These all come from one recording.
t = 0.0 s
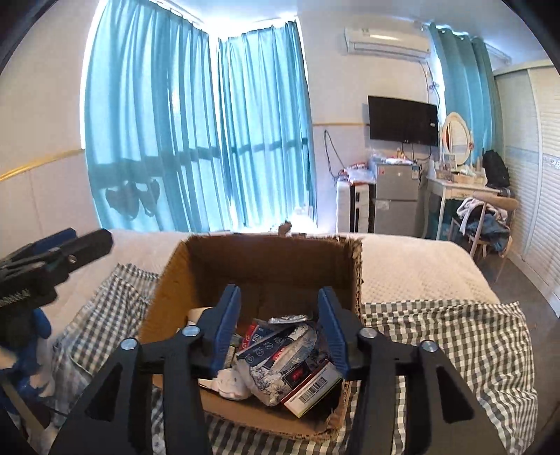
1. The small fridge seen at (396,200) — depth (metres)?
1.53 metres
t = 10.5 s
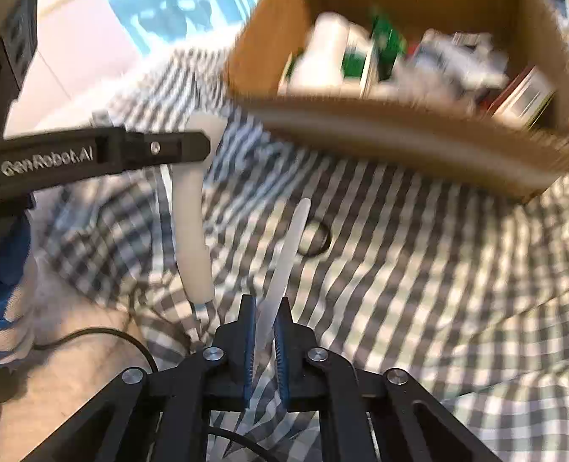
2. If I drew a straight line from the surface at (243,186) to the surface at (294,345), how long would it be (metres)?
0.20 metres
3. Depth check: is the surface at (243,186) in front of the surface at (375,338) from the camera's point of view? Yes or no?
No
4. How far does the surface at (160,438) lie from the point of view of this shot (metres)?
0.04 metres
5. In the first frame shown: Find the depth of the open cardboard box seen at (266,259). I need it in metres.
0.31 metres
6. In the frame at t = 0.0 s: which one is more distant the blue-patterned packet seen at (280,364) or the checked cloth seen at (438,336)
The checked cloth
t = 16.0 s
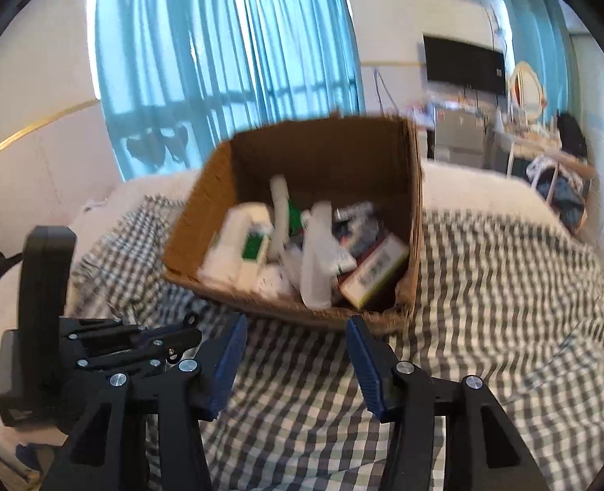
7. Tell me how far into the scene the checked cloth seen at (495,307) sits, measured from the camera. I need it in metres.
0.22 metres
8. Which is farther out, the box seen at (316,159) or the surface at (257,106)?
The surface at (257,106)
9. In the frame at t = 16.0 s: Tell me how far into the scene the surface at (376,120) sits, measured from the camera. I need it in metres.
0.25 metres
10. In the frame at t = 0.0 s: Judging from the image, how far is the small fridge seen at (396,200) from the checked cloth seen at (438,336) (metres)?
1.51 metres
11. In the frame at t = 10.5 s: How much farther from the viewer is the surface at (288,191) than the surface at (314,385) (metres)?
0.18 metres
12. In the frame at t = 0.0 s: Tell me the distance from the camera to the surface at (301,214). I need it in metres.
1.94 metres
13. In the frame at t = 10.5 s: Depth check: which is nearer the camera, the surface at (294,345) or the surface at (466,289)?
The surface at (294,345)
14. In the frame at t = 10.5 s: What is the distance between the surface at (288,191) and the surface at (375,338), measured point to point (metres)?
0.15 metres
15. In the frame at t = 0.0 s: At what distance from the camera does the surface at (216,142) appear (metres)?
1.92 metres
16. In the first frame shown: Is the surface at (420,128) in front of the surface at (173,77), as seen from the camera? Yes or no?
No
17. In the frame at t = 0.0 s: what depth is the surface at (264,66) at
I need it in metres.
1.69 metres
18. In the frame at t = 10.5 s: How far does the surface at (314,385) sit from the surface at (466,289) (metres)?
0.13 metres
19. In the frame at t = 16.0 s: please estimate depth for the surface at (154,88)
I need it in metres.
0.90 metres
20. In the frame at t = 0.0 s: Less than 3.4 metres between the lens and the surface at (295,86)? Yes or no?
Yes
